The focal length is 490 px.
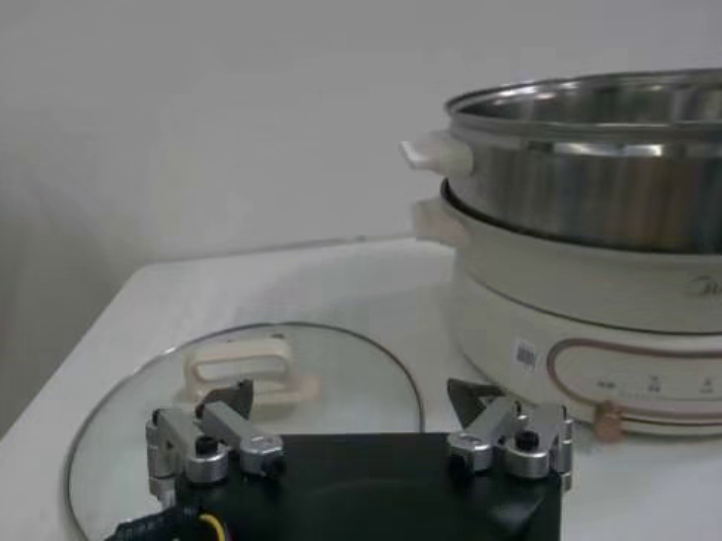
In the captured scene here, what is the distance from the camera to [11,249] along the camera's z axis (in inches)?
27.55

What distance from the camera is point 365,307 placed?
557 millimetres

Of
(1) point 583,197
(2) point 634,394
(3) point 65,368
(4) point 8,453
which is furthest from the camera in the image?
(3) point 65,368

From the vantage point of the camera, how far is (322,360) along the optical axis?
46.2 centimetres

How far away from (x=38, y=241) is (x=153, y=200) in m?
0.196

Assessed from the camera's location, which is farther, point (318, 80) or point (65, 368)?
point (318, 80)

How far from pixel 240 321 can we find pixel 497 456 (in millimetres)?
435

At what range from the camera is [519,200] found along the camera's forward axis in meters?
0.324

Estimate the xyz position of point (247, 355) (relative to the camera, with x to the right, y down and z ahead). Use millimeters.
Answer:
(-88, 65, 368)

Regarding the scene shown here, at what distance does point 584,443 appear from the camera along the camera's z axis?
1.176 feet

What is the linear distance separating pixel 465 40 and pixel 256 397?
1.710 feet

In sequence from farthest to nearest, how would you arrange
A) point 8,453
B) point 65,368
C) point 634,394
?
point 65,368 → point 8,453 → point 634,394

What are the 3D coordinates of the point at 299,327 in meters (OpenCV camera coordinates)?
(-0.067, 0.061, 0.518)

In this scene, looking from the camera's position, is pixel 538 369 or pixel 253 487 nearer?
pixel 253 487

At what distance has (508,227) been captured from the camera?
0.335 meters

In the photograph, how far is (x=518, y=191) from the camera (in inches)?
12.73

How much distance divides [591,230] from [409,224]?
444 millimetres

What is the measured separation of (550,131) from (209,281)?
49.1 centimetres

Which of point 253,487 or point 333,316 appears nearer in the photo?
point 253,487

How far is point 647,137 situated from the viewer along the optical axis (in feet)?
0.891

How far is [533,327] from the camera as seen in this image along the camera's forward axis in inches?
13.69

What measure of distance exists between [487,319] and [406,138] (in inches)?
14.76

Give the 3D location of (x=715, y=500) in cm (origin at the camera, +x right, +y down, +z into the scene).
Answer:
(21.8, 14.2, 31.3)
